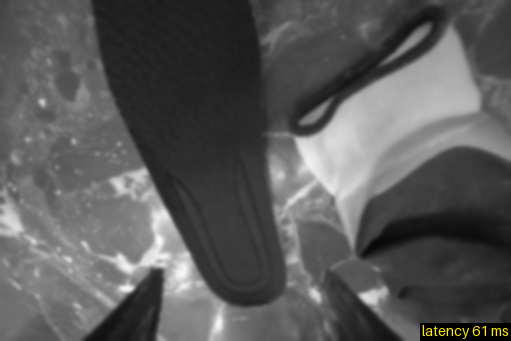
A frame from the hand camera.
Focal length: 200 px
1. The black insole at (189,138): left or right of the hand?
left
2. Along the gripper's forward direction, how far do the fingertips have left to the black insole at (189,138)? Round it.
4 cm
